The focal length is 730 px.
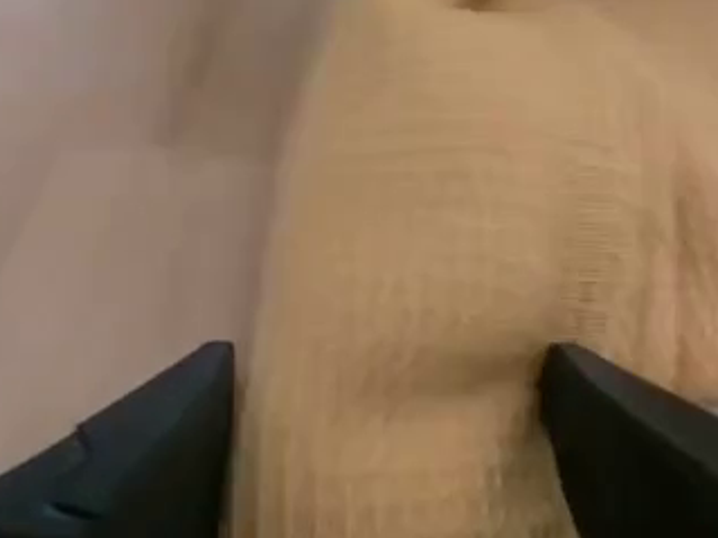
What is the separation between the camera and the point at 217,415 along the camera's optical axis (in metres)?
0.09

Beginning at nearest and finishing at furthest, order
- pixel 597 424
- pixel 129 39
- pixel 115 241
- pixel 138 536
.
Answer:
pixel 138 536, pixel 597 424, pixel 115 241, pixel 129 39

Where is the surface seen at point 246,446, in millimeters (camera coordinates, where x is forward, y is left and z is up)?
(106, 16, -26)

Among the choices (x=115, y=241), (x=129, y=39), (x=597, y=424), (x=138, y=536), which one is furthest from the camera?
(x=129, y=39)

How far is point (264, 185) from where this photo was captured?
0.446 feet

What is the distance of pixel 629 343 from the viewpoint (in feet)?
0.42

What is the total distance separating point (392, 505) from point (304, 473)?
1.3cm

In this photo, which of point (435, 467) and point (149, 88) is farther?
point (149, 88)

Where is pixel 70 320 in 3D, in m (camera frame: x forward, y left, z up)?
(0.113, 0.045, -0.008)

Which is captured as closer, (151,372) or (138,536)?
(138,536)

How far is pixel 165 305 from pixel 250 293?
14 millimetres

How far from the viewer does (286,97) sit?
5.94 inches

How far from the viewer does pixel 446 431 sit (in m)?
0.11

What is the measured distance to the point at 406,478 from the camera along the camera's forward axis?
108 millimetres

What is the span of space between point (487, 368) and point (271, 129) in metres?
0.06

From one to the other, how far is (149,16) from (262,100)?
0.118 feet

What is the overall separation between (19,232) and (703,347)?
0.12m

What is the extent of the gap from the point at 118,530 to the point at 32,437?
49mm

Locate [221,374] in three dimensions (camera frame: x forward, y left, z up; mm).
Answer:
(92, 17, -13)

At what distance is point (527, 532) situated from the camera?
10.9 cm

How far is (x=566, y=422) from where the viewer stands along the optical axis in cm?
10.0

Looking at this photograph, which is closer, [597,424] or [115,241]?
[597,424]

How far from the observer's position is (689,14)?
0.663 feet
